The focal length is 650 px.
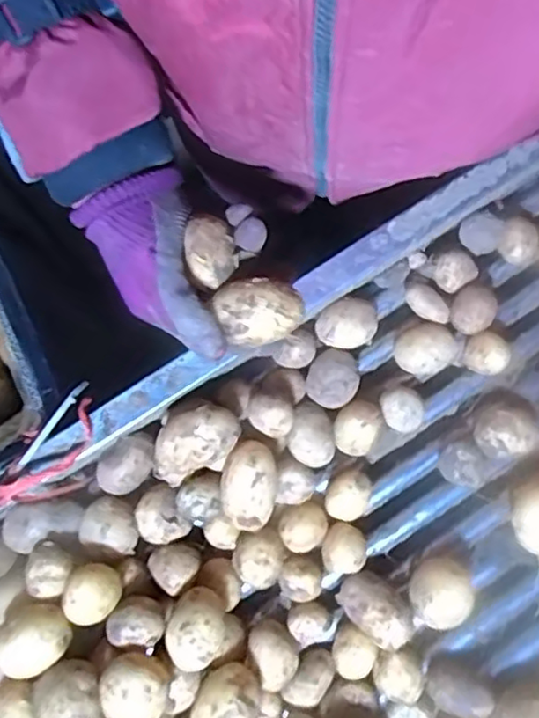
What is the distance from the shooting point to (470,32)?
23.1cm

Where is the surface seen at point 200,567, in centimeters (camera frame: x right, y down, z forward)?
(-5.2, 15.4, 50.3)

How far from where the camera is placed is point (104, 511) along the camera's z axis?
19.51 inches

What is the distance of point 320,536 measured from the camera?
504 mm

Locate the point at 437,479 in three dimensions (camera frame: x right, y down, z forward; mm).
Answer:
(134, 94, 533)

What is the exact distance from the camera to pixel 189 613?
1.508ft

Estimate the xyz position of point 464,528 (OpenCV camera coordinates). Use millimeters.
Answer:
(152, 130, 524)

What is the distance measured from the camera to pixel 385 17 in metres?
0.227

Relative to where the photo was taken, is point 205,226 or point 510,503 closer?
point 205,226

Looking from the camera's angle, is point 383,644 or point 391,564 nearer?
point 383,644

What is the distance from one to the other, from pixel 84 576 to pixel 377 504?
22.6 centimetres

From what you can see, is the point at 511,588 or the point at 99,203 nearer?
the point at 99,203

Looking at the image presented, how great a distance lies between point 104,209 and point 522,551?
16.08 inches

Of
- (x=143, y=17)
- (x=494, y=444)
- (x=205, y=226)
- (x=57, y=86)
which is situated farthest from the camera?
(x=494, y=444)

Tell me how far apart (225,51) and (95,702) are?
40.5 cm

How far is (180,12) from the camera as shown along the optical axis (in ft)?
0.808

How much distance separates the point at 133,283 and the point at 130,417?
0.417ft

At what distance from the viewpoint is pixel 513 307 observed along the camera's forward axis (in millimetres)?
532

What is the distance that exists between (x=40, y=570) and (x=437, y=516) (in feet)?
0.979

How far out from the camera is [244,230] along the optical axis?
1.355 feet

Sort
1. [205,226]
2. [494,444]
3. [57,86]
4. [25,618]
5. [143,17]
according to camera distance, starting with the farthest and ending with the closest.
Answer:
1. [494,444]
2. [25,618]
3. [205,226]
4. [57,86]
5. [143,17]

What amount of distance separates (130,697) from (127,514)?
11.8cm

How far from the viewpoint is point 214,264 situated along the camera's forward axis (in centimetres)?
40.1
